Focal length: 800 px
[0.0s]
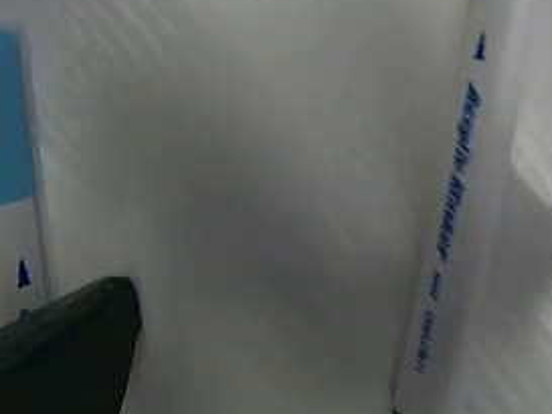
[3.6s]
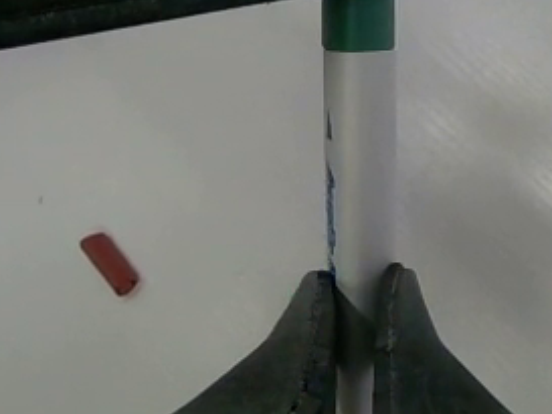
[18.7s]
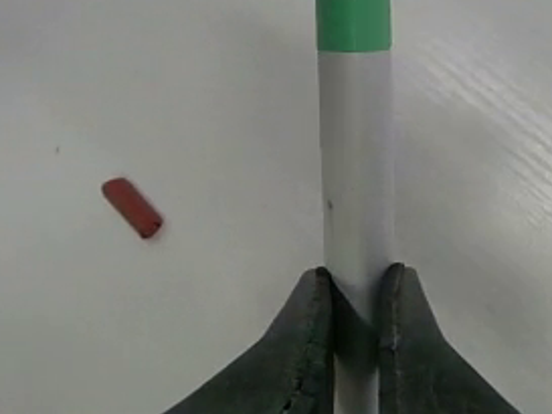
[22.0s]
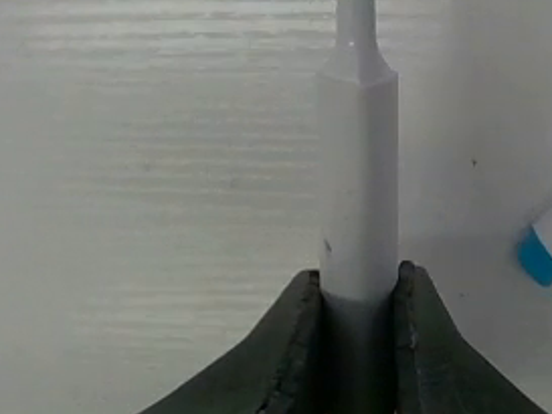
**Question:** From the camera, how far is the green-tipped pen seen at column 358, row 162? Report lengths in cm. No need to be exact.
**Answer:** 12 cm

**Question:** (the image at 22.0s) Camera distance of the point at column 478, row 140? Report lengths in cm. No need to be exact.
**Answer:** 16 cm

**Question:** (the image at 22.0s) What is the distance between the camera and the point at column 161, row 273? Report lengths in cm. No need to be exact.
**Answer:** 19 cm

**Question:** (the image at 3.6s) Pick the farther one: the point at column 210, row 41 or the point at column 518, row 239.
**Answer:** the point at column 210, row 41

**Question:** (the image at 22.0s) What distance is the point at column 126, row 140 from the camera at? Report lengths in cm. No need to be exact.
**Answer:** 19 cm

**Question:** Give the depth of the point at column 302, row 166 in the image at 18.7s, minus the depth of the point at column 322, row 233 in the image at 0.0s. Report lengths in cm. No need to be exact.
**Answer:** 18 cm

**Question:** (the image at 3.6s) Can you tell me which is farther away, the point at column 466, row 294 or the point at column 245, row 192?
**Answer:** the point at column 245, row 192

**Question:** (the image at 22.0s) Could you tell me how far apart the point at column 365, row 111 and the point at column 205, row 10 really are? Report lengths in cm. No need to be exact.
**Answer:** 7 cm

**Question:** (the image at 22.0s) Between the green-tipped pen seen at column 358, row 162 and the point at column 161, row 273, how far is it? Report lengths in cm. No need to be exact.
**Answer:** 9 cm

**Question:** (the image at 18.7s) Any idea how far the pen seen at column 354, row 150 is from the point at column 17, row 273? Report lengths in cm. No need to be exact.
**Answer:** 29 cm

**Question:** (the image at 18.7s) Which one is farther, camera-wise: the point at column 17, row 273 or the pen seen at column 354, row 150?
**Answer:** the point at column 17, row 273

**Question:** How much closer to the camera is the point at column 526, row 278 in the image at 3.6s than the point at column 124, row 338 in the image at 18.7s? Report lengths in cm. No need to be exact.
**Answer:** 7 cm

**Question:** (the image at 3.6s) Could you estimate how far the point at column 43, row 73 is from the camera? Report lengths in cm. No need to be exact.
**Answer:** 42 cm

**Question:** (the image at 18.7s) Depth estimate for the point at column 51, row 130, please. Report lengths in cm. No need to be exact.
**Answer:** 40 cm

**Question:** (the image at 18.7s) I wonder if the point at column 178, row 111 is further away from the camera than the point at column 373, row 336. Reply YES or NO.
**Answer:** YES

